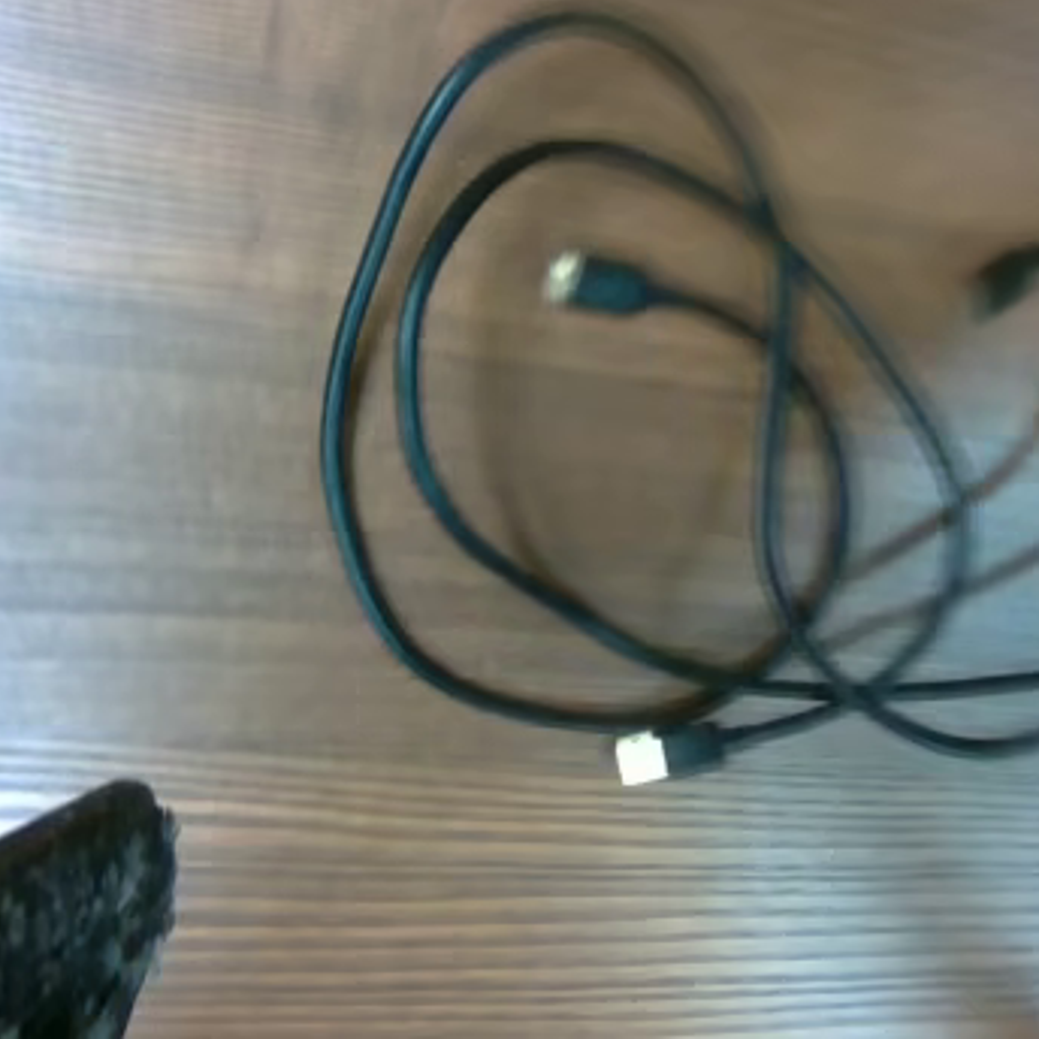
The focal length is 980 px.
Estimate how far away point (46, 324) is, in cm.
23.6
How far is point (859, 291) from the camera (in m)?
0.293
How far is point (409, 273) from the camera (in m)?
0.257
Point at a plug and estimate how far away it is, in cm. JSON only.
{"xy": [684, 750], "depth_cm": 29.9}
